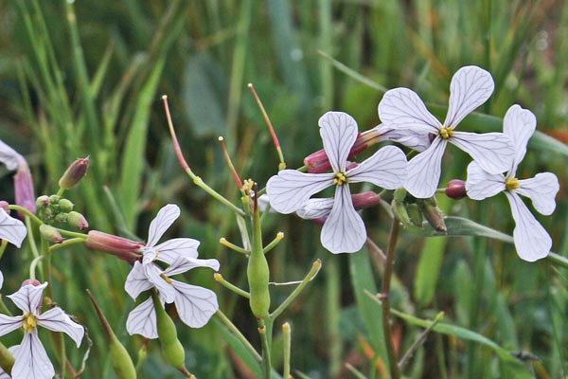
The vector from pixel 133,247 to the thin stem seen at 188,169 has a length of 2 cm.
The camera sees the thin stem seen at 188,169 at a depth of 24 cm.
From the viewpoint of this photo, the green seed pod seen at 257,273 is 24 cm away.
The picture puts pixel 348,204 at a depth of 24 cm.
